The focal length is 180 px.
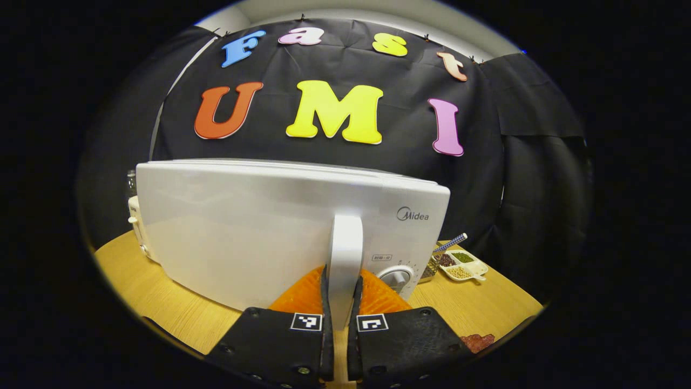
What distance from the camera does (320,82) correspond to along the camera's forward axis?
0.53 metres

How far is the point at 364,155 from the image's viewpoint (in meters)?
0.58

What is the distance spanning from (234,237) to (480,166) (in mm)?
896

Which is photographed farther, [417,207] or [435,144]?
[435,144]

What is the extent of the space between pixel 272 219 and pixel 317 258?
0.168ft

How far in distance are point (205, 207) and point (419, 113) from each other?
2.405 ft

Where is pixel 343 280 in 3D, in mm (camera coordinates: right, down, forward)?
(0, 69, 111)

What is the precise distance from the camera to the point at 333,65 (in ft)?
1.71

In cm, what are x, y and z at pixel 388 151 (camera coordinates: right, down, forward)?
(16.3, -17.9, 58.1)

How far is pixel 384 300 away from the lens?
87 mm

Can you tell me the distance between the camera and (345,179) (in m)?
0.12

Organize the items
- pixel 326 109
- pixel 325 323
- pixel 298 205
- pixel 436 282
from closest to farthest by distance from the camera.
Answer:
1. pixel 325 323
2. pixel 298 205
3. pixel 436 282
4. pixel 326 109

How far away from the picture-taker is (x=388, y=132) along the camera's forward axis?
22.65 inches

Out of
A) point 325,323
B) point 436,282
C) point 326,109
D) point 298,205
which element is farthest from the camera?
point 326,109

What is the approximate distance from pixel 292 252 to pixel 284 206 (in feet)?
0.14

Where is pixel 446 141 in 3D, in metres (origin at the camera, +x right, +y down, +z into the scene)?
(0.420, -0.249, 0.579)

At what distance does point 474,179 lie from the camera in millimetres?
610

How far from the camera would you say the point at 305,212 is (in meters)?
0.12

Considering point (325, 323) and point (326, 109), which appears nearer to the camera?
point (325, 323)

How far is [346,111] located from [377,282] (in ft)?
2.00

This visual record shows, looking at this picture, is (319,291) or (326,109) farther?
(326,109)

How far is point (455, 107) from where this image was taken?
22.33 inches

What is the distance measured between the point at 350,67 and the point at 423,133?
43.8 centimetres
